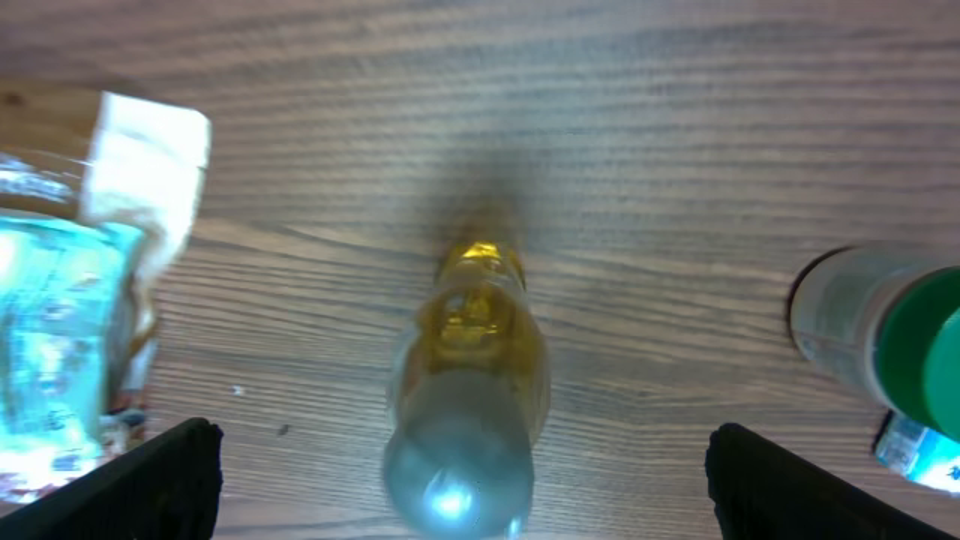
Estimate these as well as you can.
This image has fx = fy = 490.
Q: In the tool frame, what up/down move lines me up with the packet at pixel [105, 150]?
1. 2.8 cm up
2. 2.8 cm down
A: 1. 2.8 cm up
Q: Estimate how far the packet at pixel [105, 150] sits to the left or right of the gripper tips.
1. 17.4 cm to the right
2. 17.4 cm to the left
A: 2. 17.4 cm to the left
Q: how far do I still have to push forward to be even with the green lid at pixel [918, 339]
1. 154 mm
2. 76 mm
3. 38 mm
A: 2. 76 mm
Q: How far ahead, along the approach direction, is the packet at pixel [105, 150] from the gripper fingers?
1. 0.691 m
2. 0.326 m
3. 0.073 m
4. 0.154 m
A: 4. 0.154 m
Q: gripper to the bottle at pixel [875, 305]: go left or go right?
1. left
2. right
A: 2. right
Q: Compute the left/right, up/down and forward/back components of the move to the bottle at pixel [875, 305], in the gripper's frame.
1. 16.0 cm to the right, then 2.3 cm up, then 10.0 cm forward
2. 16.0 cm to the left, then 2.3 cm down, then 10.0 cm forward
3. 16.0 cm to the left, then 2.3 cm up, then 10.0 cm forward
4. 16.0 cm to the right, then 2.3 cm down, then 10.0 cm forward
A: 4. 16.0 cm to the right, then 2.3 cm down, then 10.0 cm forward
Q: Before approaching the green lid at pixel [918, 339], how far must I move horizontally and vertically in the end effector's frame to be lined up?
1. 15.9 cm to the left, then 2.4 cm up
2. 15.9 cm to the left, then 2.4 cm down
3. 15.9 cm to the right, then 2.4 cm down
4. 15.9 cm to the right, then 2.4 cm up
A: 3. 15.9 cm to the right, then 2.4 cm down
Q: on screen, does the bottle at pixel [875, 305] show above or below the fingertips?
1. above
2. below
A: 1. above
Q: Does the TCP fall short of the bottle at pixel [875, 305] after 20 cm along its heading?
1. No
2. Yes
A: 1. No
